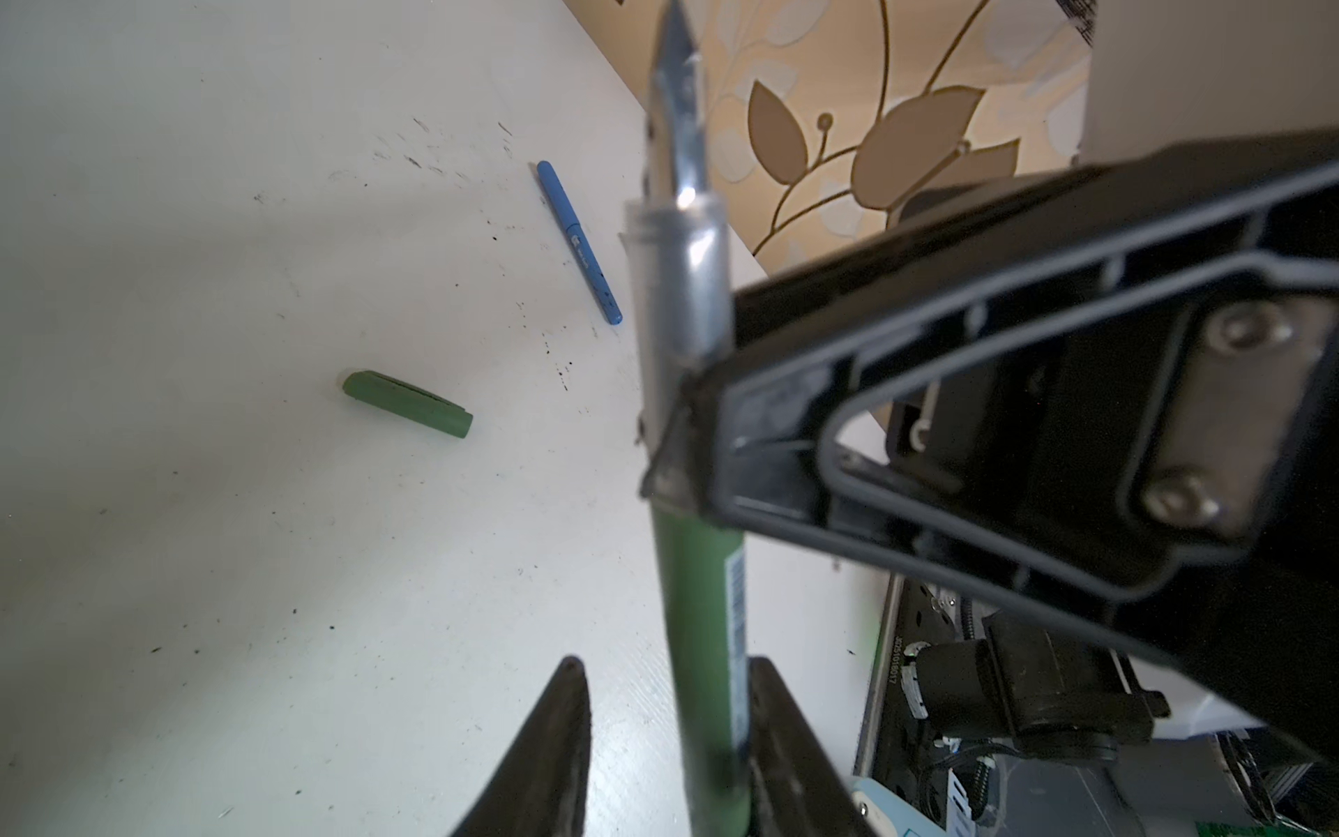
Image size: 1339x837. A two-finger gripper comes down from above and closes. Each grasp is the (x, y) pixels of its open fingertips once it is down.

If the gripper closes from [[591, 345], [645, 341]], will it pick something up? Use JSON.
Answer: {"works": false, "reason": "misses"}

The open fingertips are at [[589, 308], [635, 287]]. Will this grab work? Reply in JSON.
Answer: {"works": false, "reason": "off_balance"}

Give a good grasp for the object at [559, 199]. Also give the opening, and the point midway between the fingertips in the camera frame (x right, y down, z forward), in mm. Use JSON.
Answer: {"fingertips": [[548, 251], [599, 236]], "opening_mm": 60, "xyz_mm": [-73, -128, 368]}

